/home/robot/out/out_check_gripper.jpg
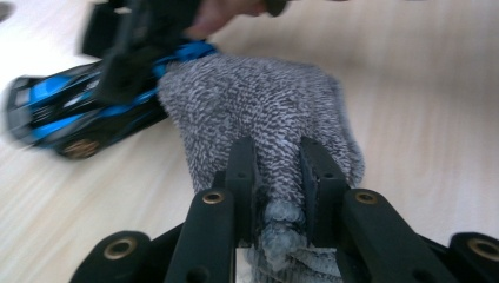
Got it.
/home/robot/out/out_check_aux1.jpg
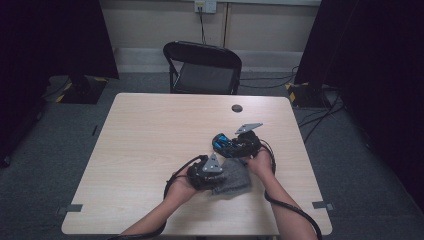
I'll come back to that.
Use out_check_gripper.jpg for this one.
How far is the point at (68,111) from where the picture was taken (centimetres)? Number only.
17.1
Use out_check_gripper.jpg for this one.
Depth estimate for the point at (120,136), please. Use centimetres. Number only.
18.6
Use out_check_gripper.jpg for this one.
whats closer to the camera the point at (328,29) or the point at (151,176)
point at (151,176)
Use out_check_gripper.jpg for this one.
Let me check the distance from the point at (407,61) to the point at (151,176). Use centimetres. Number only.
22.1
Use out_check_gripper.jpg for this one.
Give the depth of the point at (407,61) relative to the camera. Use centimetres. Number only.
21.1
